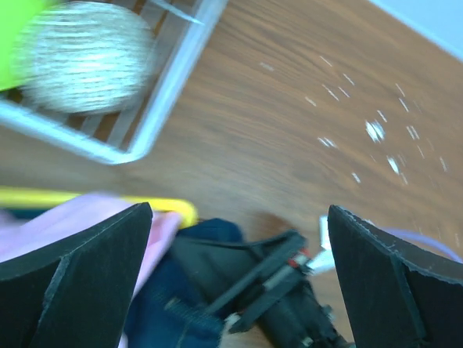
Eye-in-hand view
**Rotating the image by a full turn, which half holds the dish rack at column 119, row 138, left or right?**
Left.

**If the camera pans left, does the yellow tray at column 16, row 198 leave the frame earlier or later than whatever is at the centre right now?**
Later.

